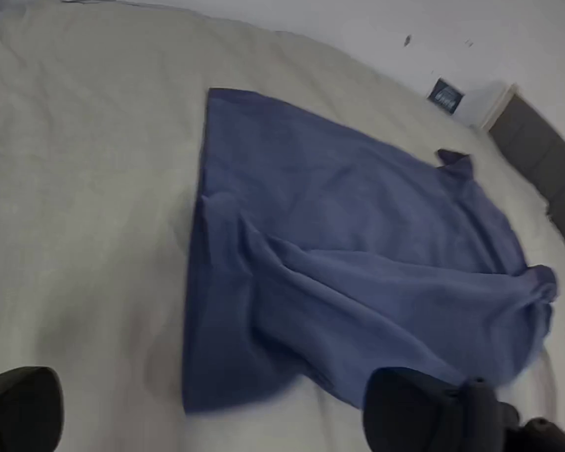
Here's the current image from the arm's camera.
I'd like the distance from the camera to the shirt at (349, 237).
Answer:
23.2 cm.
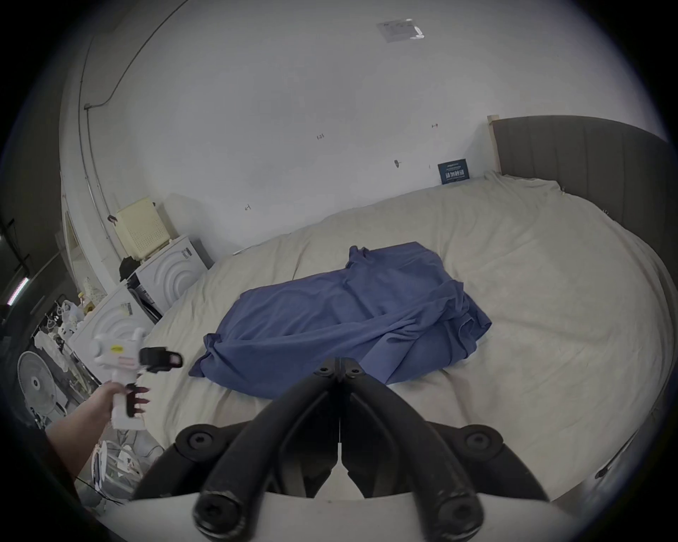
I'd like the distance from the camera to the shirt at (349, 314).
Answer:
37.5 cm.
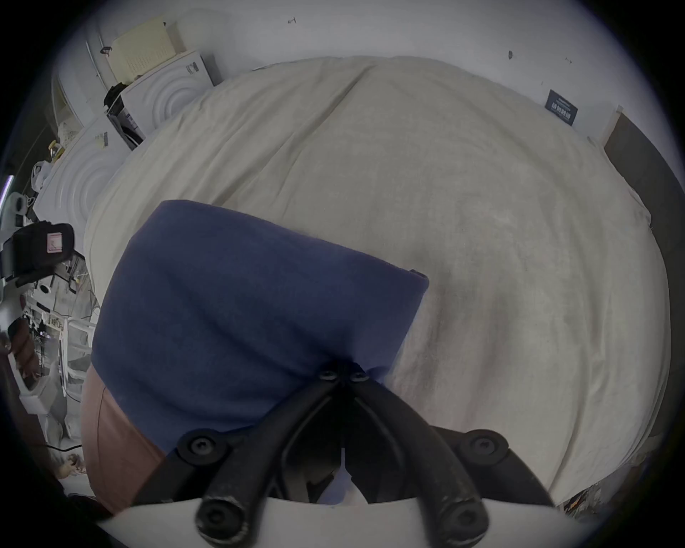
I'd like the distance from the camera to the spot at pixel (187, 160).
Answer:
22.8 cm.
